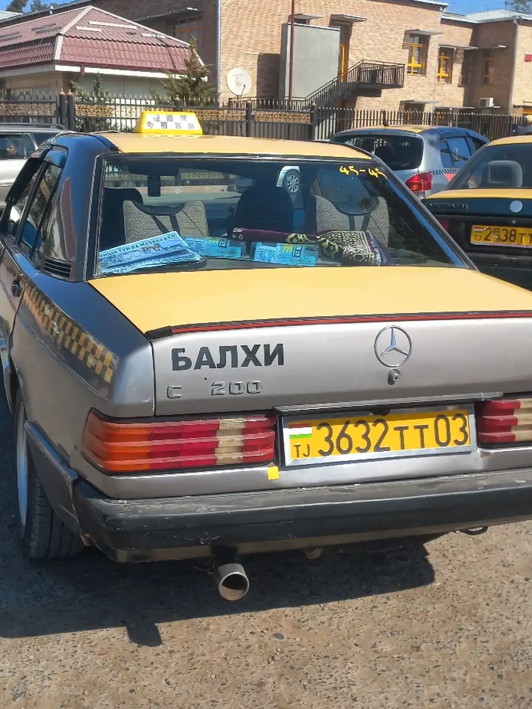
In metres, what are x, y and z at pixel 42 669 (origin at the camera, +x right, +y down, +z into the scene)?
(-0.71, 1.00, 2.61)

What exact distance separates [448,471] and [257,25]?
36321 mm

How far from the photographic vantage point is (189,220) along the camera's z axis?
11.0 feet

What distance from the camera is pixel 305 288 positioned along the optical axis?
9.12 feet

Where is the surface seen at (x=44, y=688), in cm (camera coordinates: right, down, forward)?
(-68, 102, 252)

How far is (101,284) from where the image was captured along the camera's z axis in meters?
2.72

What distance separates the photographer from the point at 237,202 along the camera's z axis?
11.4 ft

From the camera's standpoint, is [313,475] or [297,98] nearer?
[313,475]

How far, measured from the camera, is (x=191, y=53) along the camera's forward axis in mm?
29719

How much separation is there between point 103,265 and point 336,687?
1.56m

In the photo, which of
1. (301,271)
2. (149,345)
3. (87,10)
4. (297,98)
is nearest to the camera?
(149,345)

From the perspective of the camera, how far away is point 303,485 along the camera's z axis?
2.44m

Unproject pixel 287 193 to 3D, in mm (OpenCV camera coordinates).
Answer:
(86, -660, 3500)

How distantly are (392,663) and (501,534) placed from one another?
1192mm

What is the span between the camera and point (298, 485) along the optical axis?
2434mm

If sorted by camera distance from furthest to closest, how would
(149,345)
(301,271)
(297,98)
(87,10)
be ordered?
(297,98) > (87,10) > (301,271) > (149,345)

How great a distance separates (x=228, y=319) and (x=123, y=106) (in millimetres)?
22390

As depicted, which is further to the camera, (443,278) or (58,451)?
(443,278)

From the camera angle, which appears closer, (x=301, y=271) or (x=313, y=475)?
(x=313, y=475)

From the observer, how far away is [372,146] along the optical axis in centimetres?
1181

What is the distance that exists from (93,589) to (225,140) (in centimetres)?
197

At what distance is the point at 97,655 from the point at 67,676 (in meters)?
0.14

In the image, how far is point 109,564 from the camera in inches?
129
